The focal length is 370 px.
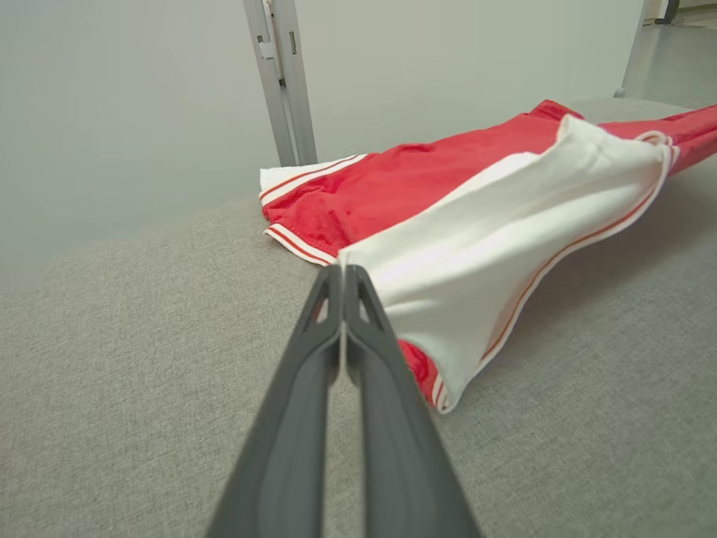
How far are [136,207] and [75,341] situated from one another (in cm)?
48.9

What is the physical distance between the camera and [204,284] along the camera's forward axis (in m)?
0.288

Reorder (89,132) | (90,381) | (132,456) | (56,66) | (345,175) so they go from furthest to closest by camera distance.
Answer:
(89,132) → (56,66) → (345,175) → (90,381) → (132,456)

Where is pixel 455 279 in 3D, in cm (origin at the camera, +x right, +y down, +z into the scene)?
(3.1, 0.3, 12.2)

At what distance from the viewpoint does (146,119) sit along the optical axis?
588 mm

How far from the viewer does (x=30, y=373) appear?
23.3 cm

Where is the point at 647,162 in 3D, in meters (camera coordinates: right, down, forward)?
(0.117, -0.043, 0.151)

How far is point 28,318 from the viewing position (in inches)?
11.01

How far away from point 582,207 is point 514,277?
39 mm

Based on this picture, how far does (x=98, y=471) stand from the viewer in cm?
18.1

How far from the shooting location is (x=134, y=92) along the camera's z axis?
558 millimetres

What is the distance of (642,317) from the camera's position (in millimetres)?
240

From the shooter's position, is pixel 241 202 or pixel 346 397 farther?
pixel 241 202

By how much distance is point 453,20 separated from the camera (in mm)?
728

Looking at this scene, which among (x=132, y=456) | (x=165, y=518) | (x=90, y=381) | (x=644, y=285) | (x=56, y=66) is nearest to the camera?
(x=165, y=518)

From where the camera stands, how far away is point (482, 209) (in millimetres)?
128

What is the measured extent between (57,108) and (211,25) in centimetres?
28.2

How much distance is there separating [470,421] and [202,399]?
151mm

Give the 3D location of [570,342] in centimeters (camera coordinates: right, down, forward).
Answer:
(12.7, 4.4, 22.8)

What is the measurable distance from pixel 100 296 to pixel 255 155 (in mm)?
487

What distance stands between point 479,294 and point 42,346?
30.8 cm

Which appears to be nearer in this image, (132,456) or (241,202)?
(132,456)

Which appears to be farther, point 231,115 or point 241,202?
point 231,115
